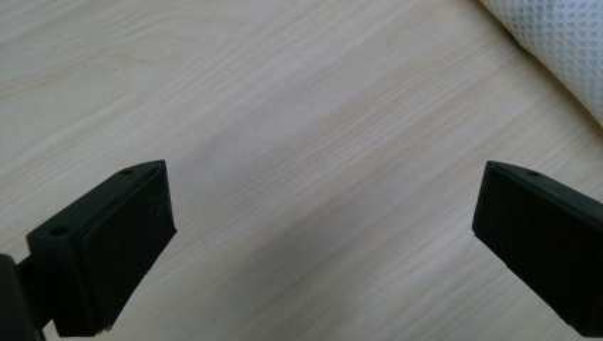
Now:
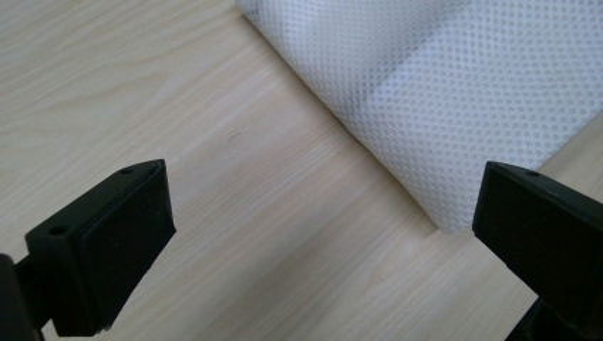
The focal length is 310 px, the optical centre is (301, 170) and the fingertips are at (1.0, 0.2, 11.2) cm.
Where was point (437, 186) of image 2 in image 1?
out of view
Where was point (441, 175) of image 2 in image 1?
out of view
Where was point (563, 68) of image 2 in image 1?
out of view
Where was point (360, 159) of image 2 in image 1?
[528, 73]
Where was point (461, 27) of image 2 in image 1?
out of view
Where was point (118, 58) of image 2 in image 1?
out of view
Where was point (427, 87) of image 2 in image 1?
out of view
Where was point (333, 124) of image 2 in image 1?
[500, 33]
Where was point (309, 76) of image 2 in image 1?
out of view
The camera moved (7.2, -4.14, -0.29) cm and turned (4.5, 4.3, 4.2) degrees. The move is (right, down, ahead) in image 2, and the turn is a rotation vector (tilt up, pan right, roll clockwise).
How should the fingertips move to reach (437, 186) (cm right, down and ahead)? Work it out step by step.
Match in image 1: out of view, so can't triangulate
Depth by eye: about 16.7 cm
Right of the camera = (x - centre x) * depth / focal length = (437 - 301) * 16.7 / 310 = 7.3 cm
Down from the camera = (y - centre y) * depth / focal length = (186 - 170) * 16.7 / 310 = 0.9 cm
From the fingertips = (right, down, depth) - fingertips = (7.3, 0.9, 16.7) - (1.0, 0.2, 11.2) = (6.3, 0.7, 5.5) cm
Between the fingers? no
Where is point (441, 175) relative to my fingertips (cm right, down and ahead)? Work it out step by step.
Match in image 1: out of view, so can't triangulate
Depth by eye: about 16.6 cm
Right of the camera = (x - centre x) * depth / focal length = (441 - 301) * 16.6 / 310 = 7.5 cm
Down from the camera = (y - centre y) * depth / focal length = (175 - 170) * 16.6 / 310 = 0.3 cm
From the fingertips = (right, down, depth) - fingertips = (7.5, 0.3, 16.6) - (1.0, 0.2, 11.2) = (6.5, 0.1, 5.4) cm
Between the fingers? no
